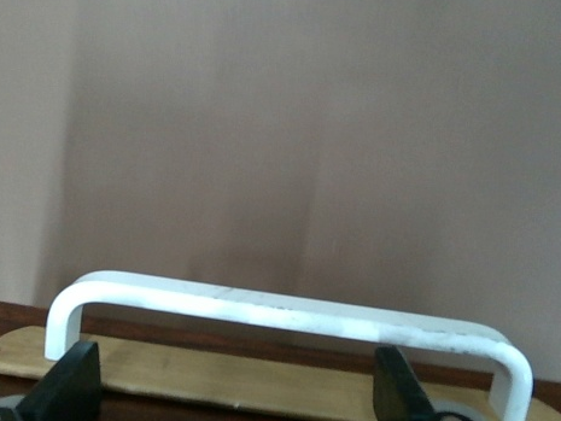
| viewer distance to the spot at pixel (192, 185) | 30.2 centimetres |
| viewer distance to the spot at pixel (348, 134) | 29.3 centimetres |
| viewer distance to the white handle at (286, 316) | 15.8 centimetres |
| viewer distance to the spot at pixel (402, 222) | 30.7 centimetres |
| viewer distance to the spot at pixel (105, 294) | 15.6 centimetres |
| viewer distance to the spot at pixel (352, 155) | 29.6 centimetres |
